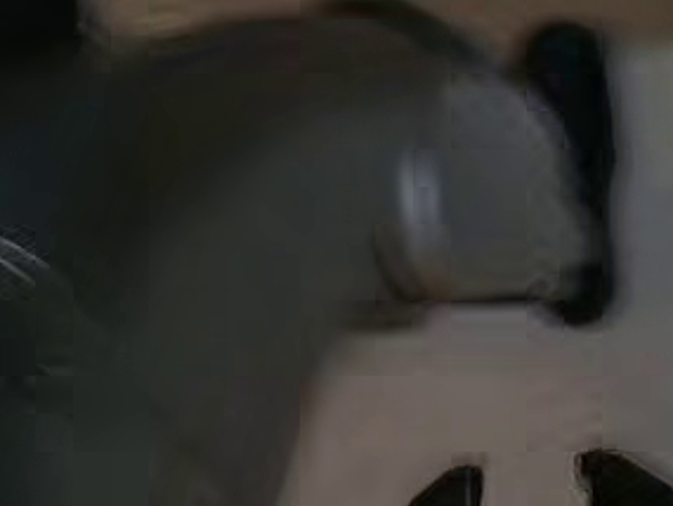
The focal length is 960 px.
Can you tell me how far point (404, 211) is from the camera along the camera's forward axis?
23.5 cm

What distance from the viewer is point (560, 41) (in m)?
0.590

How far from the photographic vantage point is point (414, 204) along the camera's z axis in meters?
0.237

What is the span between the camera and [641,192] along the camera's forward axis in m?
0.595

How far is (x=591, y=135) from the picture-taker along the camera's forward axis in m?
0.588

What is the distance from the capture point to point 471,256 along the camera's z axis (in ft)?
0.852
